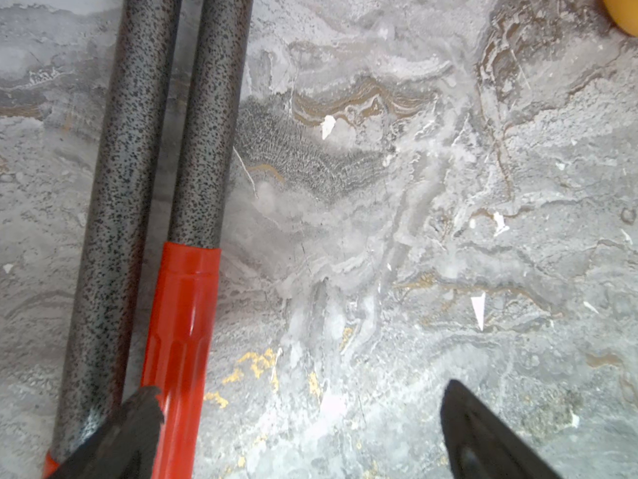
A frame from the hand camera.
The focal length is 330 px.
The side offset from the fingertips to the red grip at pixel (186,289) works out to 4.6 cm to the left.
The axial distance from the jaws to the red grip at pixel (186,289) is 4.3 cm.
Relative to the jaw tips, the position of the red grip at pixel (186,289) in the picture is higher.
